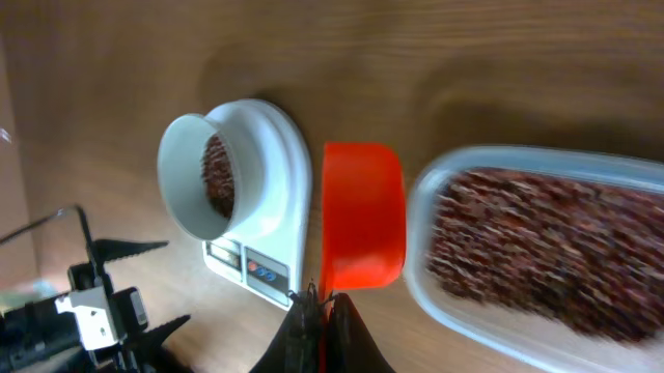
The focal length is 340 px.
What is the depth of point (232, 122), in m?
0.342
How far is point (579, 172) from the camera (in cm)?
16.8
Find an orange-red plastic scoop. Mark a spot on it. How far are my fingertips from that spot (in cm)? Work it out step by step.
Where the fingertips would meet: pixel (328, 309), depth ≈ 9.5 cm
Orange-red plastic scoop: pixel (363, 177), depth ≈ 9.8 cm
Ahead = object depth − fingertip depth = 9.8 − 9.5 = 0.3 cm
Right of the fingertips ≈ 1.0 cm
Down from the fingertips ≈ -3.7 cm
Distance = √(ahead² + right² + down²) = √(0.3² + 1.0² + (-3.7)²) = 3.8 cm
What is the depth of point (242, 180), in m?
0.295
